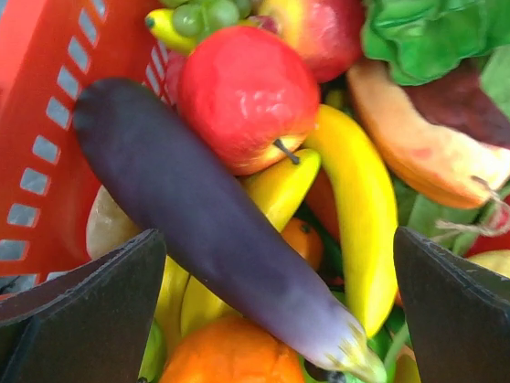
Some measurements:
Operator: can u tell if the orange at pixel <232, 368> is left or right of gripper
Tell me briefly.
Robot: Left, no doubt.
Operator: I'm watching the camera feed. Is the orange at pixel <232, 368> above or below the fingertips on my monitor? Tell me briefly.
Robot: In the image, the orange at pixel <232, 368> is below the fingertips.
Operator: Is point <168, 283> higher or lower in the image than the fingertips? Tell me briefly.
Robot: Point <168, 283> is lower in the image.
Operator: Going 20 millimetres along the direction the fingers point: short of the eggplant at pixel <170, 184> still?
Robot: yep
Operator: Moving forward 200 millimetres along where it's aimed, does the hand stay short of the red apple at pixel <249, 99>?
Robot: nope
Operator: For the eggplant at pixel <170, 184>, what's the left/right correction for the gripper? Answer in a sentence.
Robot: That's 48 millimetres to the left.
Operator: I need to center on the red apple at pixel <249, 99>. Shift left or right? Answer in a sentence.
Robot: For the red apple at pixel <249, 99>, it's left.
